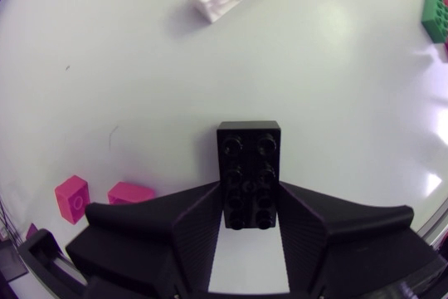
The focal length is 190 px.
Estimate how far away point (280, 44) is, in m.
0.105
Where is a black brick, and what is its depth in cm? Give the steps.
Location: (250, 162)
Edge pixels: (220, 175), (279, 175)
Apparent span = 279 - 220 = 59 px
Physical span ~ 3.2 cm
Distance = focal length * physical span / apparent span = 190 * 3.2 / 59 = 10.3 cm
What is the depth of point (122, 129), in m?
0.111
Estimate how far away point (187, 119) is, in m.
0.113
